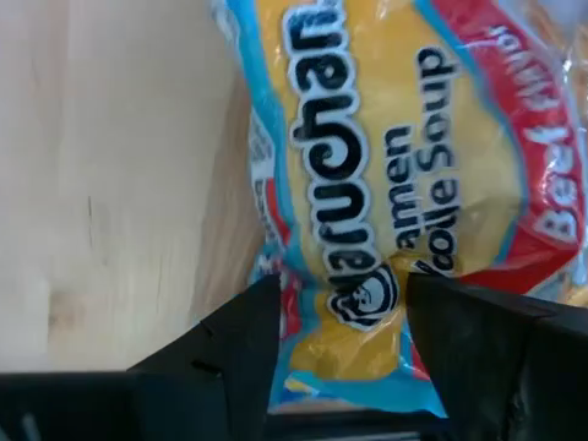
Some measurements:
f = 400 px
From the camera, how far is the glossy yellow packet at (402, 184)? Tell me briefly.
That's 96 millimeters.

From the camera, how far is the spot at pixel (306, 140)? Tell me briefly.
That's 92 millimeters.

From the camera, how far is the spot at pixel (53, 255)? Tell me briefly.
That's 136 millimeters.

From the camera, how far is the spot at pixel (30, 333)? Tell me briefly.
That's 154 millimeters.

From the camera, how far is the spot at pixel (418, 36)? Tell me briefly.
That's 87 millimeters.

